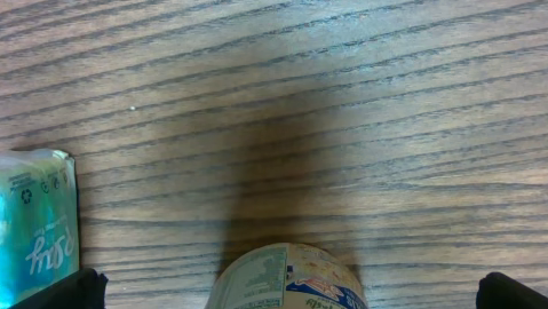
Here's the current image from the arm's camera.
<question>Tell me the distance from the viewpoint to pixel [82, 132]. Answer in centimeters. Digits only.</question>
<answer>15.2</answer>
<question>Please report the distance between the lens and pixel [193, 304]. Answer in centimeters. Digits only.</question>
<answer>16.3</answer>
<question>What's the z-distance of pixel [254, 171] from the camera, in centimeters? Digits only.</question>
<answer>15.1</answer>
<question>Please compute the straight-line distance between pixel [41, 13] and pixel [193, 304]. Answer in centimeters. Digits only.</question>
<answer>13.1</answer>
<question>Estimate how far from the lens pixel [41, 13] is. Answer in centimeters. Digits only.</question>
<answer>14.5</answer>
